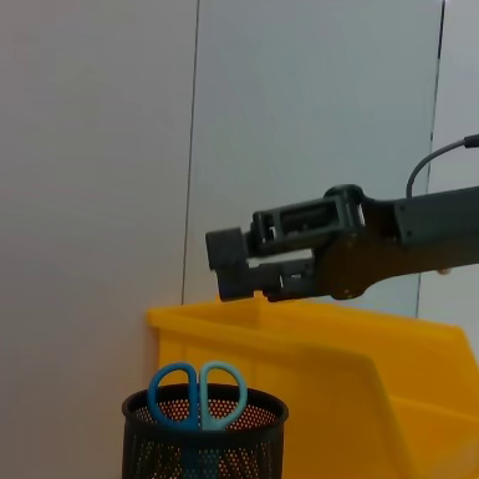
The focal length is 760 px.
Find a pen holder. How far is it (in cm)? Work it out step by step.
Location: (203, 468)
Opposite edges: (122, 465), (281, 465)
Size in pixels = 281 - 122 = 159 px
Physical size ~ 7.7 cm
Depth = focal length * physical size / size in pixels = 760 * 7.7 / 159 = 36.8 cm
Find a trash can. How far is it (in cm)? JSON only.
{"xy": [334, 417], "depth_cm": 46.1}
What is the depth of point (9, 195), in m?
0.442
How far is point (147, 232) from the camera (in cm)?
53.5
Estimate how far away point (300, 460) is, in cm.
48.2
